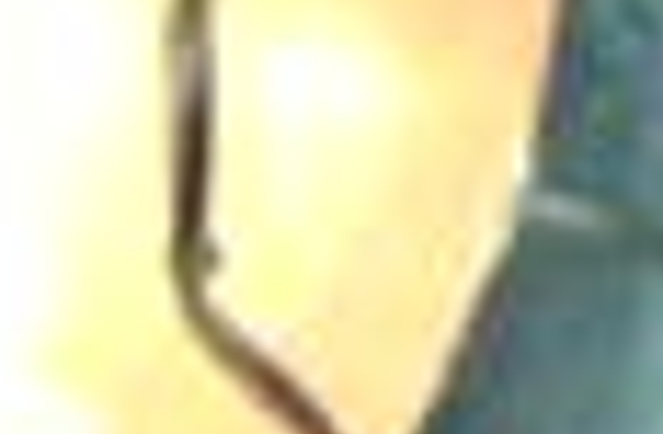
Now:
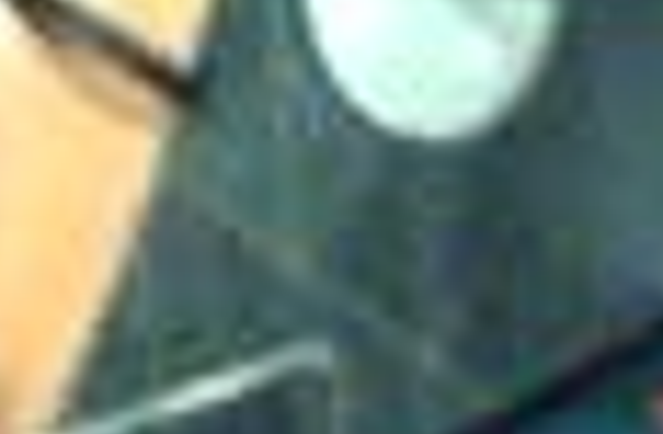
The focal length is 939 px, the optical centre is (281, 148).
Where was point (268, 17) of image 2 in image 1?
hidden
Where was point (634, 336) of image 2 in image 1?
out of view
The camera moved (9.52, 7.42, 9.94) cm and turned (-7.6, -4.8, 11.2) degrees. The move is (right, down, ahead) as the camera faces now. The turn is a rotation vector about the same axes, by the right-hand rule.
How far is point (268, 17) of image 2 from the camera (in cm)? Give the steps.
Same point in image 1: hidden, so can't triangulate
Estimated depth ≈ 133.8 cm
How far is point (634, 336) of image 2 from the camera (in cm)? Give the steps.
Same point in image 1: out of view, so can't triangulate
Estimated depth ≈ 189.7 cm
